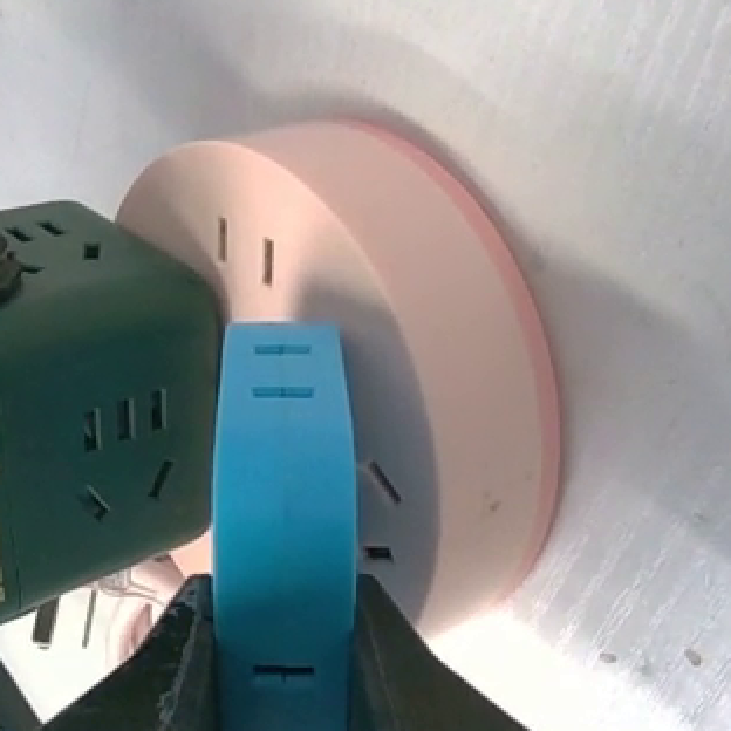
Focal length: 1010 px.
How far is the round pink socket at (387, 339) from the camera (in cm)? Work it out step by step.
Physical size ≈ 8.3 cm
Edges: (247, 138), (537, 553)
Size in pixels = √((537 - 247)² + (553 - 138)²) = 506 px
Depth = focal length × physical size / size in pixels = 1010 × 8.3 / 506 = 16.6 cm
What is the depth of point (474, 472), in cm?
15.3
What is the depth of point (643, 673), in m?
0.167
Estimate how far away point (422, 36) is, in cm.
16.2
